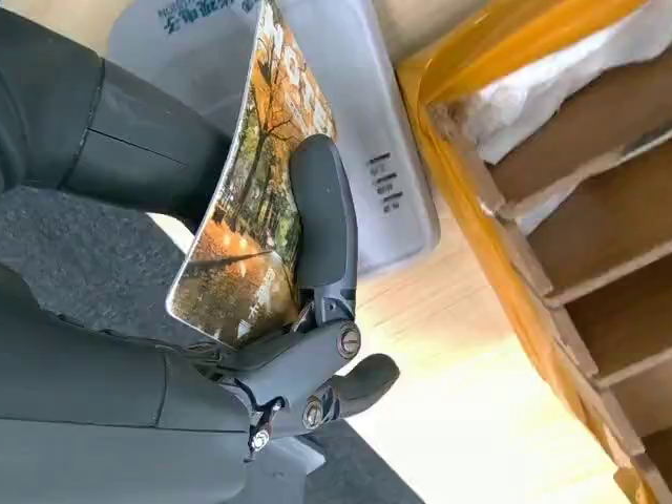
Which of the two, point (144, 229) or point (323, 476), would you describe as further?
point (323, 476)

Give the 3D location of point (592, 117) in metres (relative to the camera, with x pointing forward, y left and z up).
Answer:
(0.129, -0.070, 0.037)

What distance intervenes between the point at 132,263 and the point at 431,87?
1.057 meters

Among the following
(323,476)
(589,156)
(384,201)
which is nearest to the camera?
(589,156)

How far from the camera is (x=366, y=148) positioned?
160 mm

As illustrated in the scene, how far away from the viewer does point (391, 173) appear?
16.6 cm

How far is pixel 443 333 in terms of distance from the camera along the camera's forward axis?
24.6 centimetres

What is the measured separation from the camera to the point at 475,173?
0.392ft

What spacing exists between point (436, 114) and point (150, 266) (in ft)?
3.480

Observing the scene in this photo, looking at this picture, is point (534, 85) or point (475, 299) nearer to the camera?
point (534, 85)

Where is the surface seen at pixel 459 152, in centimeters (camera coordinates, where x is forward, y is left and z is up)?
(11.9, -3.1, 2.5)

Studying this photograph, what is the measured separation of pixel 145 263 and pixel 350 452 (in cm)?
89.6

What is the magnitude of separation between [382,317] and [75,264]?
3.390ft

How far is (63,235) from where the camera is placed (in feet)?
3.273

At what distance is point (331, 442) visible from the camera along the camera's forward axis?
1437 mm

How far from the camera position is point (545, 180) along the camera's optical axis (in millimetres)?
122

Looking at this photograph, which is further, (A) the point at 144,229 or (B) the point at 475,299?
(A) the point at 144,229

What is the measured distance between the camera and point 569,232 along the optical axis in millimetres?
136

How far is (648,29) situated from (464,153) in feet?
0.196

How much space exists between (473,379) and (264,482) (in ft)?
3.833

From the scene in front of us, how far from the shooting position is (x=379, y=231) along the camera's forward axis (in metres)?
0.177

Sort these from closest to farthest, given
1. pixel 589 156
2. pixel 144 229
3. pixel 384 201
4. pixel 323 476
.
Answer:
pixel 589 156, pixel 384 201, pixel 144 229, pixel 323 476

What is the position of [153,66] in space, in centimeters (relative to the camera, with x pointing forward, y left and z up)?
(14.5, 6.0, 6.1)
